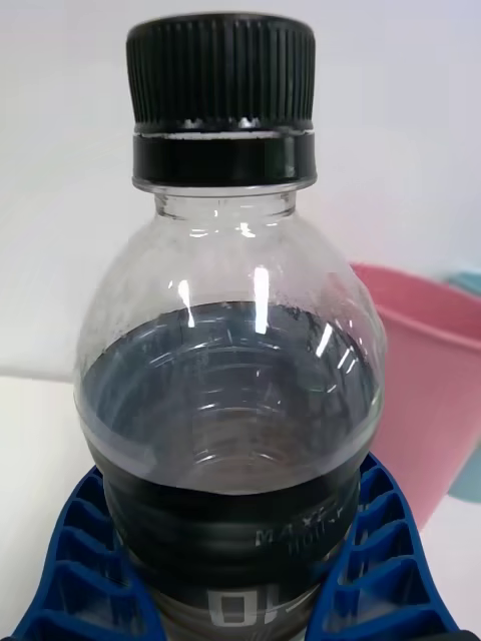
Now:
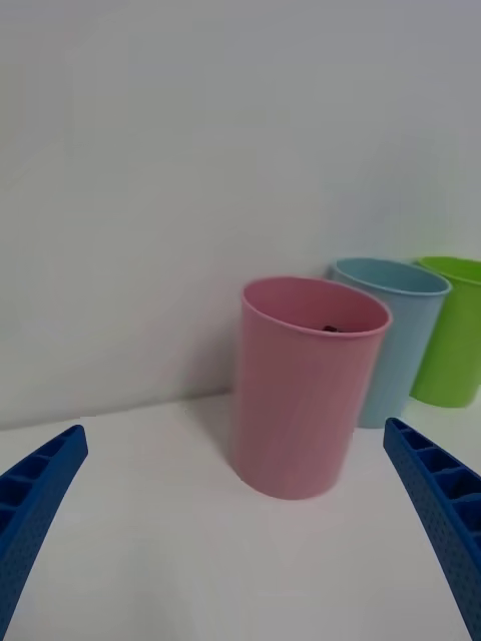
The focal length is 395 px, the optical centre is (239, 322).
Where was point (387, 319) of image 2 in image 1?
out of view
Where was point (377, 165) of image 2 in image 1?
out of view
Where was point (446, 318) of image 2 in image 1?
out of view
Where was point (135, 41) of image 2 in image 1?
out of view
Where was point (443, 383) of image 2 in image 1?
out of view
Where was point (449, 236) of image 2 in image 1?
out of view
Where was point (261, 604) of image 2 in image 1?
out of view
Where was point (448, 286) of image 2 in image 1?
out of view
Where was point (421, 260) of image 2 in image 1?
out of view
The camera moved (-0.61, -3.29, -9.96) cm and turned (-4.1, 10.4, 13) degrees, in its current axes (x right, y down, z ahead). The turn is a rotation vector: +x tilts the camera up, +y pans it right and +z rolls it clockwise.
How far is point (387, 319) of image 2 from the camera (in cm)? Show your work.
Match in image 1: out of view, so can't triangulate
Depth by eye ≈ 41.2 cm
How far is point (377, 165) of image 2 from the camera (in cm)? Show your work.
Match in image 1: out of view, so can't triangulate
Depth by eye ≈ 57.6 cm
